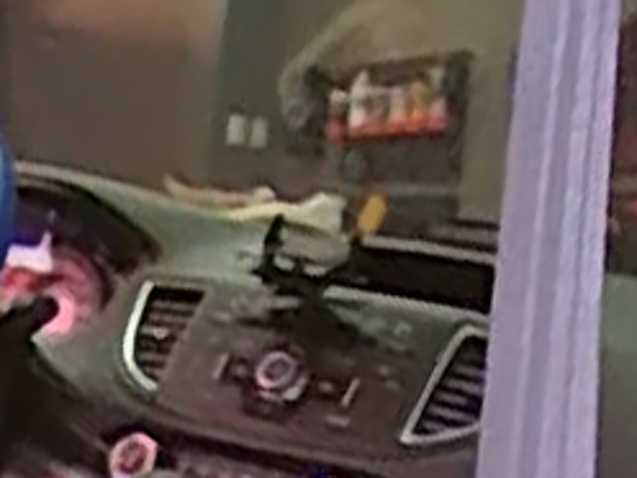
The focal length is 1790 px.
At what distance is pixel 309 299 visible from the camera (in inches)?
54.74

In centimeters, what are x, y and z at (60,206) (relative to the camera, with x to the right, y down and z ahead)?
(-25.7, -3.2, 178.4)

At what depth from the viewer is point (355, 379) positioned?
140.6 centimetres

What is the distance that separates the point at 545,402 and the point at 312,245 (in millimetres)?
1080

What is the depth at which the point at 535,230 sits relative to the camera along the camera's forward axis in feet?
1.263

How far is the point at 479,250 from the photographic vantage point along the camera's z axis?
5.051 feet

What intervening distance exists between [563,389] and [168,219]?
1.329m

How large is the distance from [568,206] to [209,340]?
1089 mm

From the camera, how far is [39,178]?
1.756 meters

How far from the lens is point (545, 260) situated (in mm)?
381

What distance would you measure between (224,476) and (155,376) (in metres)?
0.153

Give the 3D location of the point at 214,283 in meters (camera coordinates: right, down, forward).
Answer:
(-0.088, 0.038, 1.515)

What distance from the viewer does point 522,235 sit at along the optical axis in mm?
379

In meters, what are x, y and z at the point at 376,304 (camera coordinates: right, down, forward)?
(0.047, 0.054, 1.474)

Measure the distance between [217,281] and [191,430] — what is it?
0.168 m

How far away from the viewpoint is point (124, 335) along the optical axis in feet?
5.238

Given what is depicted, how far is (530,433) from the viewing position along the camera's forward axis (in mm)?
374

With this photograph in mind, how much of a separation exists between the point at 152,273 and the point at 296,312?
25.1 cm
